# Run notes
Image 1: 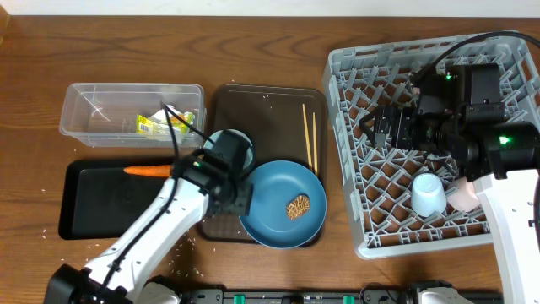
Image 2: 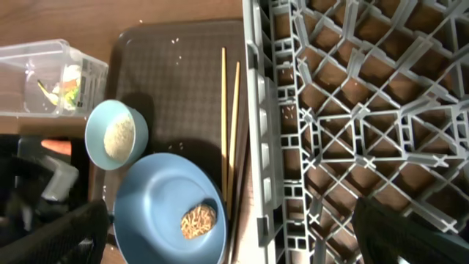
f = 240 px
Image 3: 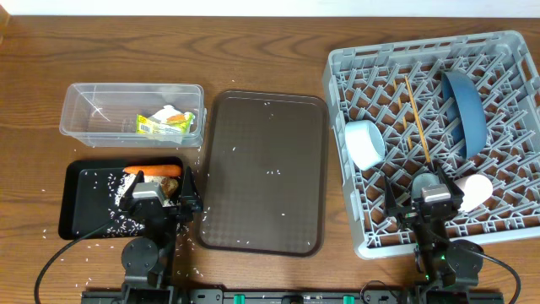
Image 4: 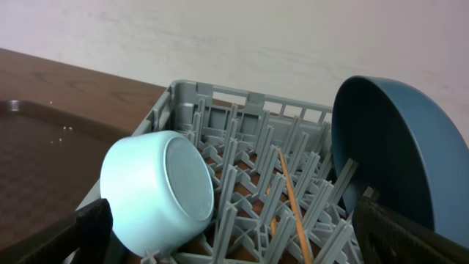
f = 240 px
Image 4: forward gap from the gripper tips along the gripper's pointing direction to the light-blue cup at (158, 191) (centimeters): 7.3
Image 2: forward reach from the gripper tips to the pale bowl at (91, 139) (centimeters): 31.2
